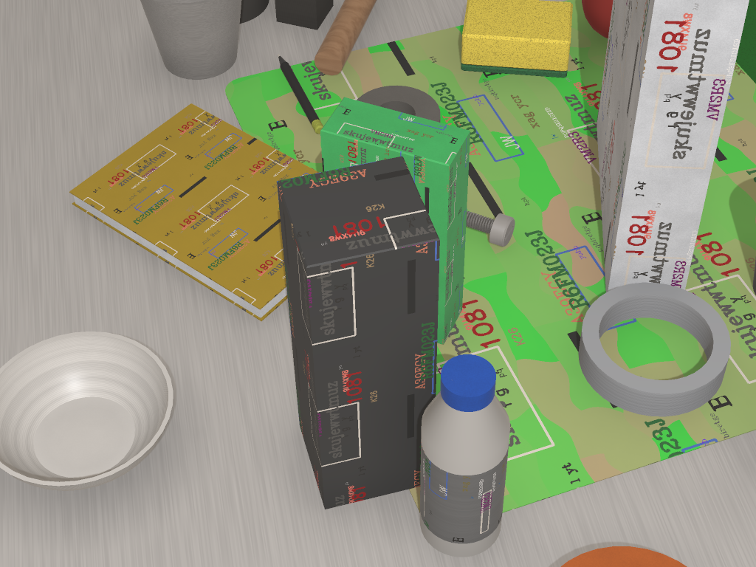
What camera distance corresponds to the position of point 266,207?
39.91 inches

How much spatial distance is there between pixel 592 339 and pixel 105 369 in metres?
0.327

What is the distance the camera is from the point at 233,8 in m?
1.102

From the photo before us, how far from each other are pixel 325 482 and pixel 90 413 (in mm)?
178

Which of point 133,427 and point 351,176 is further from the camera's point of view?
point 133,427

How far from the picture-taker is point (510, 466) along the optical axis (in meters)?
0.865

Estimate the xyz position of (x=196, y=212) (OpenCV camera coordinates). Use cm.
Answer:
(-13.5, -5.3, 101.1)

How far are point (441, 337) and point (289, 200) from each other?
244 mm

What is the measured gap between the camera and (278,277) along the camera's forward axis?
3.163ft

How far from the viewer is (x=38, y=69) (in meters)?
1.155

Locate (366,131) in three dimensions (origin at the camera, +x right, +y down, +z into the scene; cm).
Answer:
(-0.7, -9.4, 83.6)

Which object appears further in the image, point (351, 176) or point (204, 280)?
point (204, 280)

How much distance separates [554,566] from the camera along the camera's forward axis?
816 mm

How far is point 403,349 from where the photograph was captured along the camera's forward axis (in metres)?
0.753

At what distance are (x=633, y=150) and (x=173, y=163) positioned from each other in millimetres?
373

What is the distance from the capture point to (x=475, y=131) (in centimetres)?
108.9
